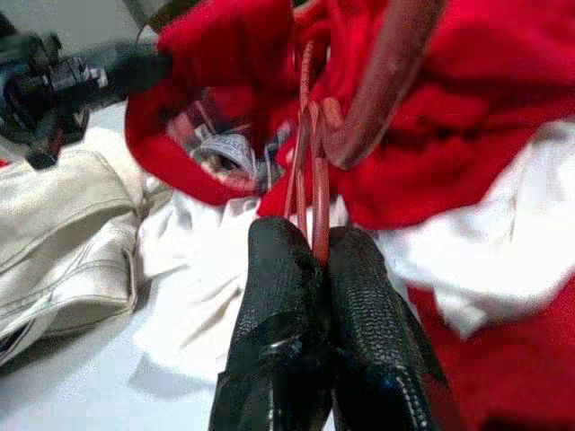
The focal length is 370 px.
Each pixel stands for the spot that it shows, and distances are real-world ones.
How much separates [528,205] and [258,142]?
0.598 feet

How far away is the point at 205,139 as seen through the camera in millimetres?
279

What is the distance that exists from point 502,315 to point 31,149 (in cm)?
28.0

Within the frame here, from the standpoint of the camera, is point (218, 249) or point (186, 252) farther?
point (186, 252)

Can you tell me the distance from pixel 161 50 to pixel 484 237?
0.752 feet

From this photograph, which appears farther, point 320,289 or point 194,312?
point 194,312

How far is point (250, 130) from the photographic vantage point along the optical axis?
280mm

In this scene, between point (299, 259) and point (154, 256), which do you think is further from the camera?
point (154, 256)

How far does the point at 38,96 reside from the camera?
220 mm

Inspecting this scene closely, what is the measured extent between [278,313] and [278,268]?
1.0 cm

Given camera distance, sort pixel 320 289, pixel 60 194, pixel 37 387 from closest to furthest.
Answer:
pixel 320 289 < pixel 37 387 < pixel 60 194

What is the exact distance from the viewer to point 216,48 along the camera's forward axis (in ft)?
0.80

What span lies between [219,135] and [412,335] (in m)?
0.24

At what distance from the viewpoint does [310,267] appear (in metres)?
0.07

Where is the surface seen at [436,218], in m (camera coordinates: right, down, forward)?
(0.084, 0.002, 0.200)

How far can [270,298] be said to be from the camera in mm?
63

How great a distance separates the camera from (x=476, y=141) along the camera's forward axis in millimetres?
196

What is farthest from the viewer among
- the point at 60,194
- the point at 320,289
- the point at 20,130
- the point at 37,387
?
the point at 60,194

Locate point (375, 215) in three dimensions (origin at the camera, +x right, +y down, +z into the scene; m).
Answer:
(0.055, 0.000, 0.219)

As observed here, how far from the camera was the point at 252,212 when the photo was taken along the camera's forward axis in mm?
256

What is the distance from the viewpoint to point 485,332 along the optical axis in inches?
6.86

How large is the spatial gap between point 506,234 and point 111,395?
26.3 centimetres

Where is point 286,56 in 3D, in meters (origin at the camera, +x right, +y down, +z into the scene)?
(0.001, -0.111, 0.251)
